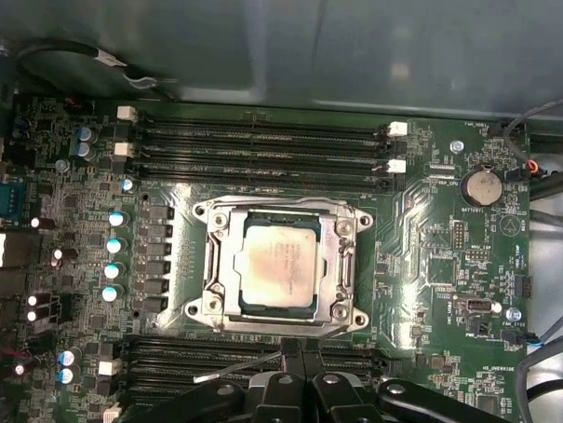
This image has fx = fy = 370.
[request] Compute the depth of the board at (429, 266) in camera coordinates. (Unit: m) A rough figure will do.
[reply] 0.21 m
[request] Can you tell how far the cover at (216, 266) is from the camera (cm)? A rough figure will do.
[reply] 20 cm
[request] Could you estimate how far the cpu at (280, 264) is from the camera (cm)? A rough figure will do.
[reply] 20 cm
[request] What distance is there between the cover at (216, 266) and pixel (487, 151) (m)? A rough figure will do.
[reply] 0.17 m
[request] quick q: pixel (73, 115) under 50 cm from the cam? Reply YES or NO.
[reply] YES
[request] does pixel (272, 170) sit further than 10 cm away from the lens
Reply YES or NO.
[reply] YES
